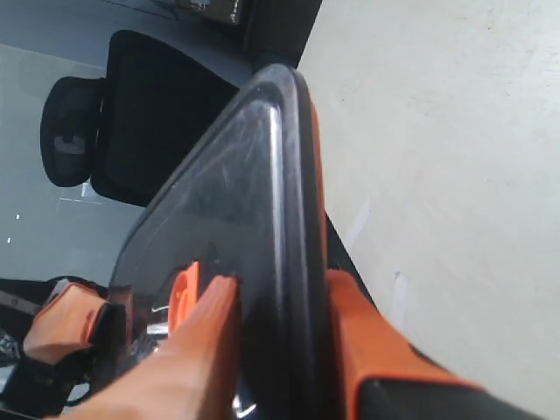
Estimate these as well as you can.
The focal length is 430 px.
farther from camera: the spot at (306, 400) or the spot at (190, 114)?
The spot at (190, 114)

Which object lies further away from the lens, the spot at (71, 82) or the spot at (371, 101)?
The spot at (71, 82)

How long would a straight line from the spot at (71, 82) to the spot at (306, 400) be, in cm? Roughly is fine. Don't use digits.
One hundred thirteen centimetres

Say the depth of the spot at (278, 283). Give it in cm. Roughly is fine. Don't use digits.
Ten centimetres

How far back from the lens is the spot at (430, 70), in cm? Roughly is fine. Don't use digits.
Forty-four centimetres

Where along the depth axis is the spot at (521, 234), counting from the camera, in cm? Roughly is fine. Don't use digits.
Thirty-two centimetres

